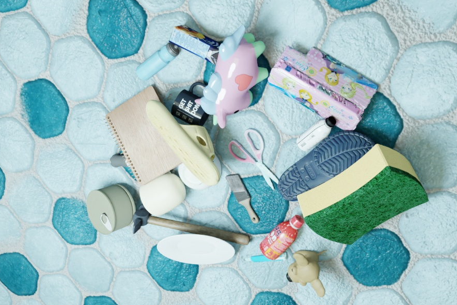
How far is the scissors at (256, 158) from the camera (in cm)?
120.0
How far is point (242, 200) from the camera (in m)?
1.248
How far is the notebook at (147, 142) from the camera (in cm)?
122.3
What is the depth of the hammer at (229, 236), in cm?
128.6
